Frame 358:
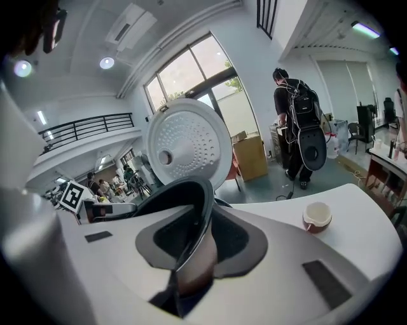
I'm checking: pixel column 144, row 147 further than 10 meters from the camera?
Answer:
No.
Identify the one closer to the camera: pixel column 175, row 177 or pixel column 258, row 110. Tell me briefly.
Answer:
It's pixel column 175, row 177.
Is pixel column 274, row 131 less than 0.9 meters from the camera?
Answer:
No.
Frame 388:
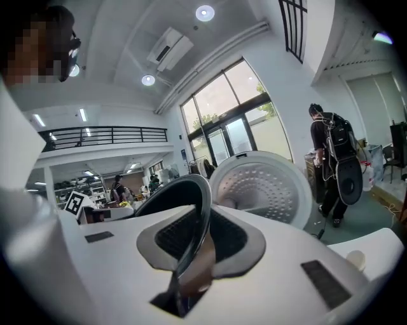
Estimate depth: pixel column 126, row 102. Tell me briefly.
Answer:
It's 3.58 meters away.
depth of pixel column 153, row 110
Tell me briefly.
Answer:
I'd say 4.68 meters.
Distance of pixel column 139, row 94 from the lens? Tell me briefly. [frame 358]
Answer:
The camera is 3.36 meters from pixel column 139, row 94.
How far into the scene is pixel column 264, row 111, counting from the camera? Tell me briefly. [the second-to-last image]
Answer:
That's 2.06 meters.
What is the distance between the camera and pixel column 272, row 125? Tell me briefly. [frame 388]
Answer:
2.28 meters.
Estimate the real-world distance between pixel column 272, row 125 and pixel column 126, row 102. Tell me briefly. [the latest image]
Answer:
Roughly 6.19 meters in a straight line.
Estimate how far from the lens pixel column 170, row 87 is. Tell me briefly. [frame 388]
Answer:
Around 4.00 meters.
